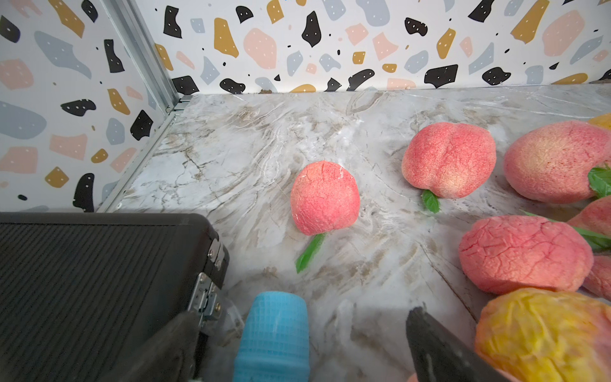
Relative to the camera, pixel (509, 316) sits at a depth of 0.119 m.
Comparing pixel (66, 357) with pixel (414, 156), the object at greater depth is pixel (414, 156).
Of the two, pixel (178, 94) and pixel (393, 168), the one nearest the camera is pixel (393, 168).
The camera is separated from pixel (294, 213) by 0.190 m.
